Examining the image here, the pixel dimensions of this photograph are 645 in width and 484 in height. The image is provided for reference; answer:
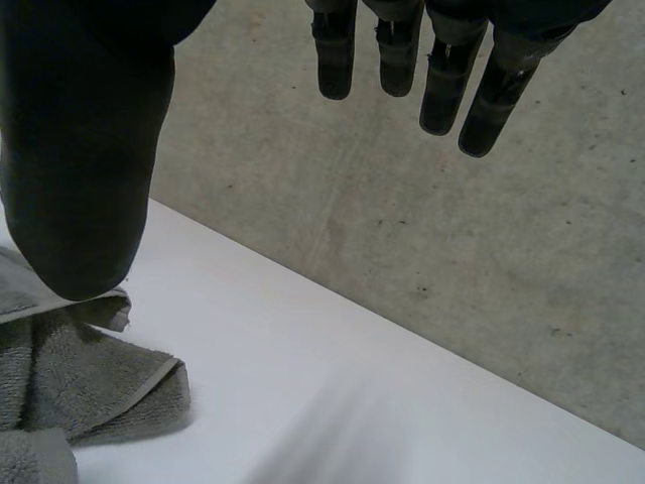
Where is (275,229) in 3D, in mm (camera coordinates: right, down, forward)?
(-83, -18, 764)

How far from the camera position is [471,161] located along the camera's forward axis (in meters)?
0.608

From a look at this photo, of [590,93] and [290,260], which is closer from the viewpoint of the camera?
[590,93]

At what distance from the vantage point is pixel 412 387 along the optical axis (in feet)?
1.796

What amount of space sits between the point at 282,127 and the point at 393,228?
0.900 feet

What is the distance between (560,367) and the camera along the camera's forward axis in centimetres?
59.5

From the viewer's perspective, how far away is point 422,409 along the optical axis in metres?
0.514

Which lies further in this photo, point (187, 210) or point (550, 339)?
point (187, 210)

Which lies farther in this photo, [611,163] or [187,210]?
[187,210]

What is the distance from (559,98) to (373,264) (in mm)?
371

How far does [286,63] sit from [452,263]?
17.84 inches

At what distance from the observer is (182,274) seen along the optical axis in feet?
2.009

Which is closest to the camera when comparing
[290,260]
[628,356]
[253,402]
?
[253,402]

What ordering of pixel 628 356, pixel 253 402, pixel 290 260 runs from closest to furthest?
pixel 253 402
pixel 628 356
pixel 290 260

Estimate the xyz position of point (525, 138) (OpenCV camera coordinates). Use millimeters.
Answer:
(301, -146, 575)

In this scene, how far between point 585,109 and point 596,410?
1.435 feet

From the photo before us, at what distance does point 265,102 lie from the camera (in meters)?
0.737

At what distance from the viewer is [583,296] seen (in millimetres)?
571

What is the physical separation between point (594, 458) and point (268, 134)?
70.2 cm

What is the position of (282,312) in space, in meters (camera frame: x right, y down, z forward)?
(-0.055, 0.111, 0.605)

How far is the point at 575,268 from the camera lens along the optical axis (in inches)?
22.43

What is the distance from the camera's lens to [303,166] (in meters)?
0.723

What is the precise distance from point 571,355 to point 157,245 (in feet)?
2.215
